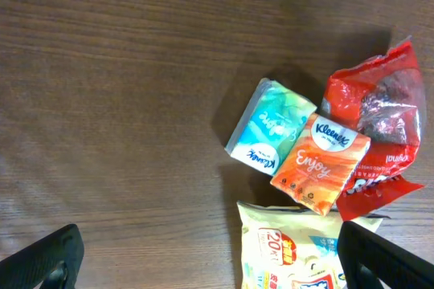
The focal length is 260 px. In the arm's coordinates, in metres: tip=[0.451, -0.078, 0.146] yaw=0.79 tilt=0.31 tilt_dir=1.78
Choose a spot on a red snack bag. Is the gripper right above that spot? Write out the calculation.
Red snack bag: at (380, 120)
Spot straight below the gripper: (183, 148)
Error right in the picture ≈ 0.170 m
Error up in the picture ≈ 0.029 m
Picture right, in the arm's axes = (cos(yaw), sin(yaw)) = (cos(0.79), sin(0.79)) = (0.704, 0.710)
Picture up, in the arm's axes = (-sin(yaw), cos(yaw)) = (-0.710, 0.704)
Move = error right × picture right + error up × picture up = 0.170 × (0.704, 0.710) + 0.029 × (-0.710, 0.704) = (0.099, 0.141) m
Goal = tip + move = (0.451, -0.078) + (0.099, 0.141) = (0.550, 0.063) m
Length of the move = √(0.099² + 0.141²) = 0.172 m
Lined up (within 0.02 m)? 0.172 ≥ 0.02, so no
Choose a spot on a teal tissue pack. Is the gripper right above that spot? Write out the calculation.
Teal tissue pack: at (269, 129)
Spot straight below the gripper: (183, 148)
Error right in the picture ≈ 0.073 m
Error up in the picture ≈ 0.020 m
Picture right, in the arm's axes = (cos(yaw), sin(yaw)) = (cos(0.79), sin(0.79)) = (0.704, 0.710)
Picture up, in the arm's axes = (-sin(yaw), cos(yaw)) = (-0.710, 0.704)
Move = error right × picture right + error up × picture up = 0.073 × (0.704, 0.710) + 0.020 × (-0.710, 0.704) = (0.037, 0.066) m
Goal = tip + move = (0.451, -0.078) + (0.037, 0.066) = (0.488, -0.012) m
Length of the move = √(0.037² + 0.066²) = 0.076 m
Lined up (within 0.02 m)? 0.076 ≥ 0.02, so no
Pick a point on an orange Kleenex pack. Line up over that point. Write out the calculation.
Orange Kleenex pack: at (320, 164)
Spot straight below the gripper: (183, 148)
Error right in the picture ≈ 0.111 m
Error up in the picture ≈ -0.007 m
Picture right, in the arm's axes = (cos(yaw), sin(yaw)) = (cos(0.79), sin(0.79)) = (0.704, 0.710)
Picture up, in the arm's axes = (-sin(yaw), cos(yaw)) = (-0.710, 0.704)
Move = error right × picture right + error up × picture up = 0.111 × (0.704, 0.710) + (-0.007) × (-0.710, 0.704) = (0.083, 0.074) m
Goal = tip + move = (0.451, -0.078) + (0.083, 0.074) = (0.534, -0.004) m
Length of the move = √(0.083² + 0.074²) = 0.111 m
Lined up before moving (within 0.02 m)? 0.111 ≥ 0.02, so no
